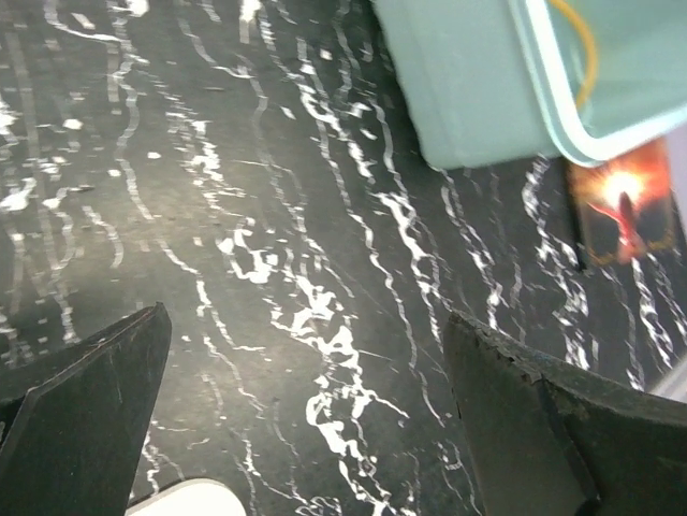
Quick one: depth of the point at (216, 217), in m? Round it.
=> 0.31 m
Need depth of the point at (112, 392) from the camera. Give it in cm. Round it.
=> 10 cm
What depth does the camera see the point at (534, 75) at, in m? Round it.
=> 0.26 m
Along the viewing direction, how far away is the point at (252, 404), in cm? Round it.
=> 31 cm
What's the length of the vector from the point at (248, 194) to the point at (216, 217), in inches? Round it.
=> 1 in
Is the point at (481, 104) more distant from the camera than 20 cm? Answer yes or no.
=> yes
